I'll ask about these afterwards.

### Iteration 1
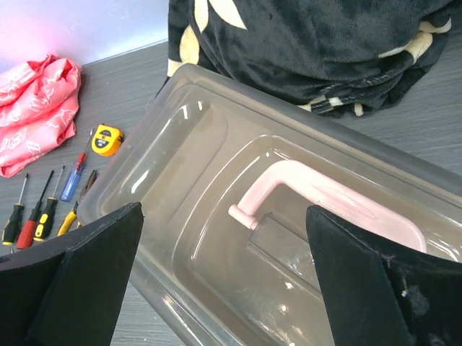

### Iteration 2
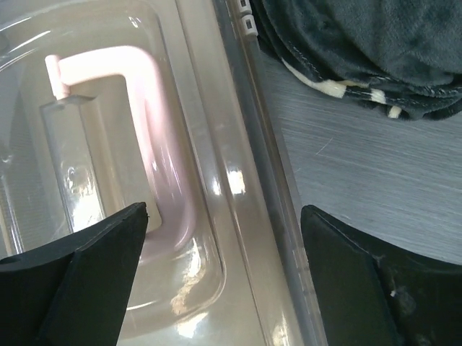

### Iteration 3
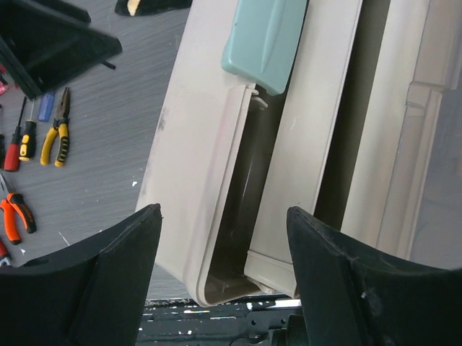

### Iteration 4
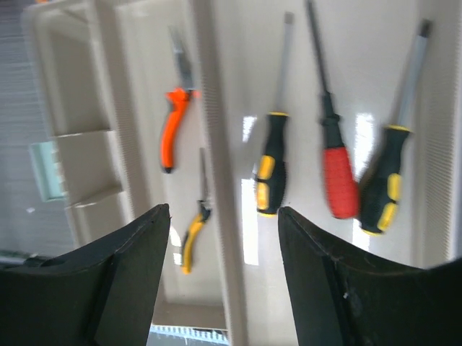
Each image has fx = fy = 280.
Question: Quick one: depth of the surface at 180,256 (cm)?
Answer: It's about 36.1 cm away.

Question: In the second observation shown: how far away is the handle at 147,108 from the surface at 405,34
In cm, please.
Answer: Best guess: 19.0 cm.

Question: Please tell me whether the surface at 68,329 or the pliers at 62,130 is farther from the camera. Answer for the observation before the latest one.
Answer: The pliers at 62,130 is deeper.

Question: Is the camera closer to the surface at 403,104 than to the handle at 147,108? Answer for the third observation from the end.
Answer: no

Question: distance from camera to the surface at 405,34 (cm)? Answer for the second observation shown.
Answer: It's 20.1 cm away.

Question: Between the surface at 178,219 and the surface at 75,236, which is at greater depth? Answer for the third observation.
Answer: The surface at 75,236 is farther.

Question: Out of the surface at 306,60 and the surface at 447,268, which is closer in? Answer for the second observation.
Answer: It looks like the surface at 447,268 is nearer.

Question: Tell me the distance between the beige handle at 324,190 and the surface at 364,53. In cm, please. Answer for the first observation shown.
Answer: Approximately 21.8 cm.

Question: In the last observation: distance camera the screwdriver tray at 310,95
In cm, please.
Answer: Its depth is about 22.6 cm.

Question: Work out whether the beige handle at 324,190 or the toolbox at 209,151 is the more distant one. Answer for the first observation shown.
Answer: My answer is the toolbox.

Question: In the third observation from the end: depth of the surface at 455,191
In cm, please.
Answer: I'd estimate 32.0 cm.

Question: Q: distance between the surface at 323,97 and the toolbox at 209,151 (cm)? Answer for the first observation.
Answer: It comes to 22.8 cm.

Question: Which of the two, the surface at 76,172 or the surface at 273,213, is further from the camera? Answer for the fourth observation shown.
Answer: The surface at 76,172, by depth.

